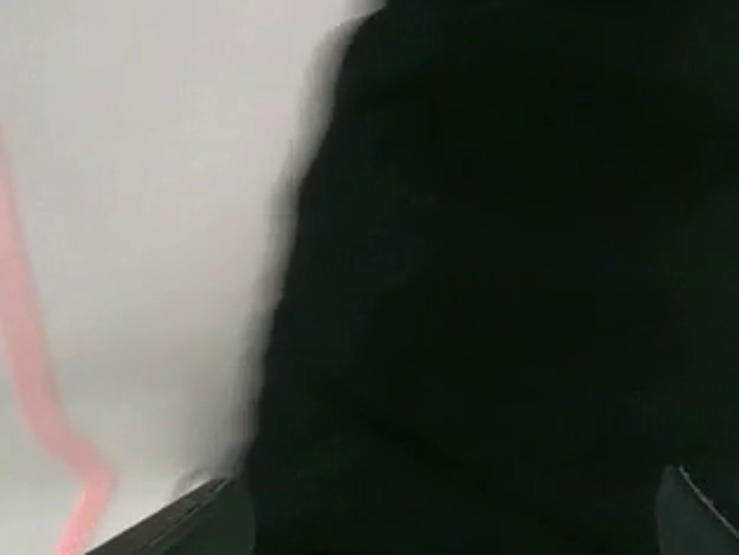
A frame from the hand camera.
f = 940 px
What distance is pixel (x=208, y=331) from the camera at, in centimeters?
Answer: around 87.6 cm
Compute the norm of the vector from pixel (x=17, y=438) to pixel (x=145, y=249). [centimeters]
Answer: around 18.9 cm
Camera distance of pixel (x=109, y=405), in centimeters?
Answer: around 84.2 cm
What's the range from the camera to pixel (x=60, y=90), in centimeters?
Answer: around 75.9 cm
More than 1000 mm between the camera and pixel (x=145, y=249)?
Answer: no
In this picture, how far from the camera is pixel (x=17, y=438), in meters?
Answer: around 0.806 m
